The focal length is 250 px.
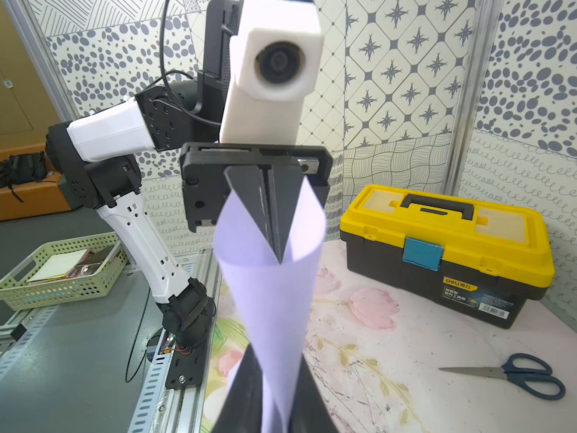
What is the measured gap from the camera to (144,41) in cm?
53.3

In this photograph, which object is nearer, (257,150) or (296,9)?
(296,9)

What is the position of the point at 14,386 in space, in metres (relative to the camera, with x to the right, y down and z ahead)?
(-0.581, 0.336, 0.485)

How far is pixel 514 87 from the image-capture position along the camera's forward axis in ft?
1.94

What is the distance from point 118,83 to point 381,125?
68.6cm

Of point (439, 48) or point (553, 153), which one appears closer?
point (553, 153)

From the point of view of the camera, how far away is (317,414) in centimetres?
6.3

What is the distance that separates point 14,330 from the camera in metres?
0.57

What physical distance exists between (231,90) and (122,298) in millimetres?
745

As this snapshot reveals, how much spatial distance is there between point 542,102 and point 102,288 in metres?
1.12

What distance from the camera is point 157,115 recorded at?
244 mm

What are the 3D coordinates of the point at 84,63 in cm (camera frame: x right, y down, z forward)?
(-47.8, -33.3, 53.4)

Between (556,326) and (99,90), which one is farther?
(99,90)

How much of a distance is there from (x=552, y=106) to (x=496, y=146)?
0.443ft

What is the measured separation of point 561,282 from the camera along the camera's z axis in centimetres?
56.3

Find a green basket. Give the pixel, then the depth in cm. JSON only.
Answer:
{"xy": [60, 268], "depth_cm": 71.9}

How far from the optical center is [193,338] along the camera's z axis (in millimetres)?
515

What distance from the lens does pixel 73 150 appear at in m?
0.33

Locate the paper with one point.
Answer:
[271, 302]
